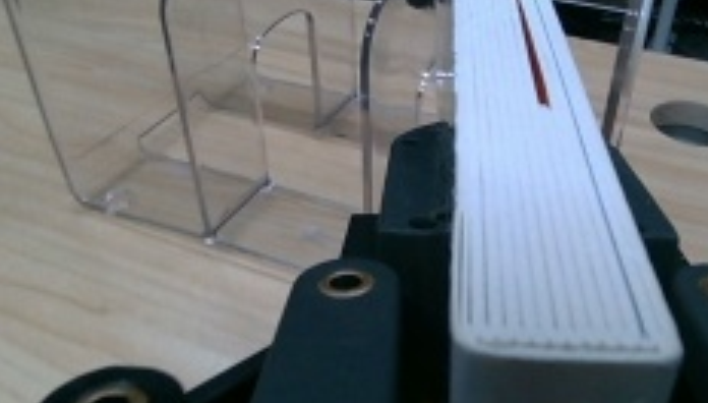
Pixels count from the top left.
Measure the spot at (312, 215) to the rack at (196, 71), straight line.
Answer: Approximately 9.0 centimetres
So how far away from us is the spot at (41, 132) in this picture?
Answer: Approximately 39.7 centimetres
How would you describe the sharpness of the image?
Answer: Soft and slightly blurry.
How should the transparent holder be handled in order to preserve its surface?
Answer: Gently, avoiding scratches and knocks.
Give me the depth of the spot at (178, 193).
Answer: Approximately 34.2 centimetres
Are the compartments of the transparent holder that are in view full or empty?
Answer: They appear empty.
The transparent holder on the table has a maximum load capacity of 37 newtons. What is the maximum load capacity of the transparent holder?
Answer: The maximum load capacity of the transparent holder is 37 newtons.
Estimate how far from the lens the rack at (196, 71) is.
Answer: Approximately 26.5 centimetres
